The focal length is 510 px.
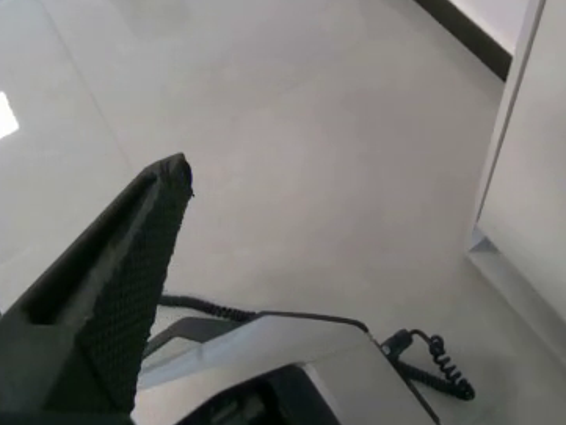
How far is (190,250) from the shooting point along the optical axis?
25.68 inches

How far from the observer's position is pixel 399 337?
0.537 m

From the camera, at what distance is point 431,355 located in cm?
52.7

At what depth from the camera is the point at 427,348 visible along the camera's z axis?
1.759 ft

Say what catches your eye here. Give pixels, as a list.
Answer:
- floor [278, 88]
